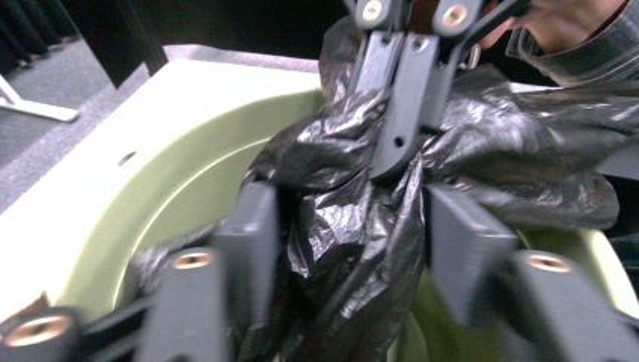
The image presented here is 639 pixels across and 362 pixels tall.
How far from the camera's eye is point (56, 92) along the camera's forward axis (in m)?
1.781

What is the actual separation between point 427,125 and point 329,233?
4.3cm

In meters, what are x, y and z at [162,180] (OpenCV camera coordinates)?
(-0.087, -0.001, 0.180)

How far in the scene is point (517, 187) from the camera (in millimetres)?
98

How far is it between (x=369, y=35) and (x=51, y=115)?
202.0cm

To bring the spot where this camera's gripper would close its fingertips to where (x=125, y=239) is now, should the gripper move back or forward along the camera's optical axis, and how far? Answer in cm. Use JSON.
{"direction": "forward", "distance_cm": 4.9}

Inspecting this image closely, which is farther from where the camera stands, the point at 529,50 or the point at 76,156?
the point at 76,156

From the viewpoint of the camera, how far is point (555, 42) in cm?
20.8

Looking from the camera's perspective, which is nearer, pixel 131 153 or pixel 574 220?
pixel 574 220

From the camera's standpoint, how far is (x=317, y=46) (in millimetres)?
1419

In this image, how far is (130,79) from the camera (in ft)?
6.025

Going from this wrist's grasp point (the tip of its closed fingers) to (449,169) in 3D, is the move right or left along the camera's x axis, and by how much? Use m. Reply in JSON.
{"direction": "right", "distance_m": 0.028}

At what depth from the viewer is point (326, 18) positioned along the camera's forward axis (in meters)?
1.312

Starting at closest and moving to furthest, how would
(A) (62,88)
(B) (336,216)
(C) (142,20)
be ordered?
(B) (336,216), (C) (142,20), (A) (62,88)

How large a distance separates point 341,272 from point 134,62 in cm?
178.4

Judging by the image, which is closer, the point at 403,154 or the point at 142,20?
the point at 403,154

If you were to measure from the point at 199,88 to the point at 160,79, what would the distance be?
0.086 metres

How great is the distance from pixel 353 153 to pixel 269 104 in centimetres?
11.8

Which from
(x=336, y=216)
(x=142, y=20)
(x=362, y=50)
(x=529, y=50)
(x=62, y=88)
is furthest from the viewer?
(x=62, y=88)

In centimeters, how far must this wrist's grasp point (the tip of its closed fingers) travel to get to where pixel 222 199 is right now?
11.9

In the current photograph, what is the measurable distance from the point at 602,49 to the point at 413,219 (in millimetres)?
212

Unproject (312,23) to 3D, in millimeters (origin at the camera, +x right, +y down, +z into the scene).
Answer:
(-28, -650, 1343)

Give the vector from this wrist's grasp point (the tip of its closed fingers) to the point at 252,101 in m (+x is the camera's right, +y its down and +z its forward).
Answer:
(-0.049, -0.054, 0.080)

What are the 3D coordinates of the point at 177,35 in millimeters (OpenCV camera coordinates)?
(-693, -708, 1581)

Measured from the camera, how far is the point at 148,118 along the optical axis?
0.507 metres

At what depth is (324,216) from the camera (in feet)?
0.276

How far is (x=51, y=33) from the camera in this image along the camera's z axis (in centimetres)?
208.3
